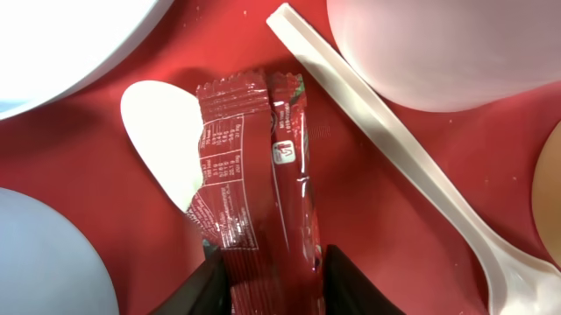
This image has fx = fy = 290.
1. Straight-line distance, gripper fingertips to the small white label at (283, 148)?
Around 4.1 cm to the small white label at (283, 148).
